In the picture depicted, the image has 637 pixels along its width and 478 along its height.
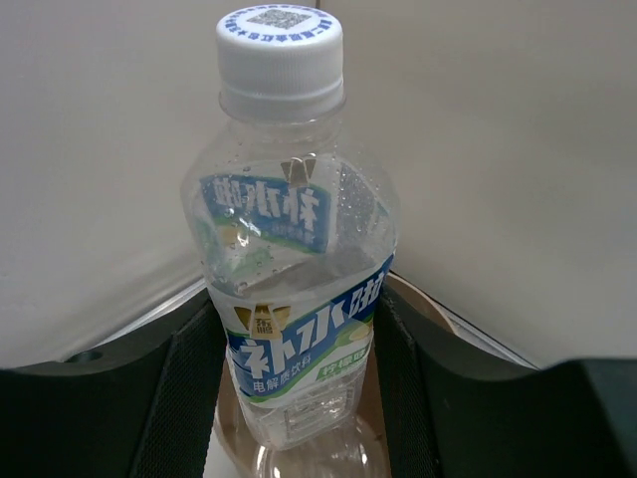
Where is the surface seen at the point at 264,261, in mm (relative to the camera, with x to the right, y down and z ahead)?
(-14, 4, 103)

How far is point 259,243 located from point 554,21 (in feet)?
1.32

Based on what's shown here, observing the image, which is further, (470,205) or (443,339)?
(470,205)

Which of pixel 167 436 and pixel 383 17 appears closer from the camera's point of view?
pixel 167 436

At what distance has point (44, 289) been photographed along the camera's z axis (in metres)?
0.49

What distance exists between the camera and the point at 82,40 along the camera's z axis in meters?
0.36

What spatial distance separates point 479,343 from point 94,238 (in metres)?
0.56

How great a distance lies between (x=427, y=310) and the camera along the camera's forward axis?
0.32m

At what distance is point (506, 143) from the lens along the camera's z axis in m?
0.44

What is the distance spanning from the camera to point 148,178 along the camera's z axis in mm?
505

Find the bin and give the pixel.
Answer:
[418, 304]

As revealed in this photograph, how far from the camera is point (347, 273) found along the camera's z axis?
10.5 cm

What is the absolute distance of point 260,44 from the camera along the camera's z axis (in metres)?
0.09

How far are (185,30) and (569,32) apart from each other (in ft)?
1.27

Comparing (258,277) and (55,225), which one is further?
(55,225)

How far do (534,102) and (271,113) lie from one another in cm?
40.5

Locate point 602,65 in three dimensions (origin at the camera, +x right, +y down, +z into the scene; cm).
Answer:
(25.7, -16.3, 34.9)

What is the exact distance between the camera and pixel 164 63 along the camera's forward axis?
430mm
